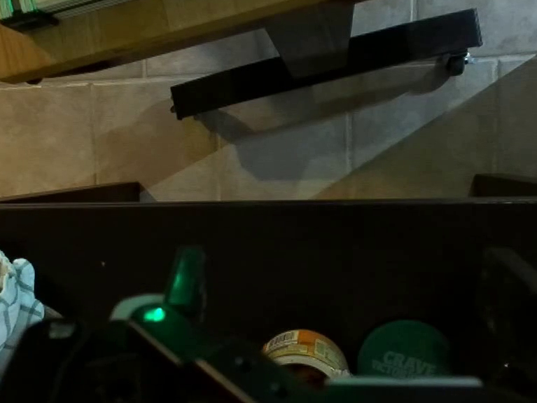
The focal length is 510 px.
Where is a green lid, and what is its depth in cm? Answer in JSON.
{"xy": [404, 352], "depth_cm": 44.0}
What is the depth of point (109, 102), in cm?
124.4
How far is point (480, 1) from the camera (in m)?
1.070
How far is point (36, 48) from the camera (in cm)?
49.2
